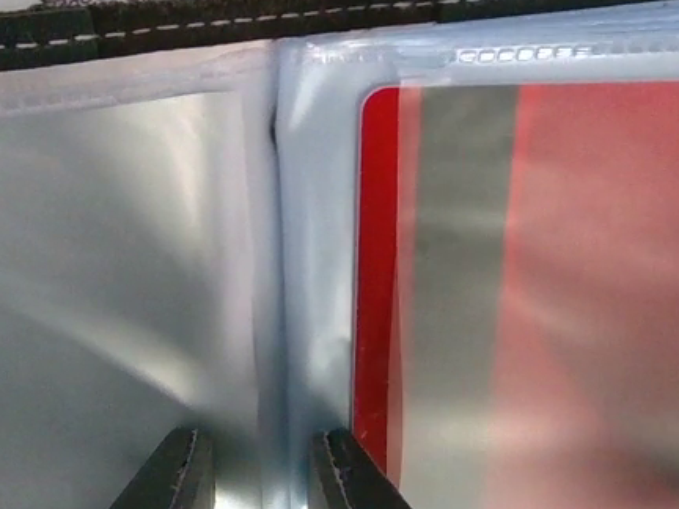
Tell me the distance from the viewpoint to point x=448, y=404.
9.5 centimeters
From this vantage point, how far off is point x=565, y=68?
8.2 centimeters
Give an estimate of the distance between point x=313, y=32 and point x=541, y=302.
4.5 centimeters
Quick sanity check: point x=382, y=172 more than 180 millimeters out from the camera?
no
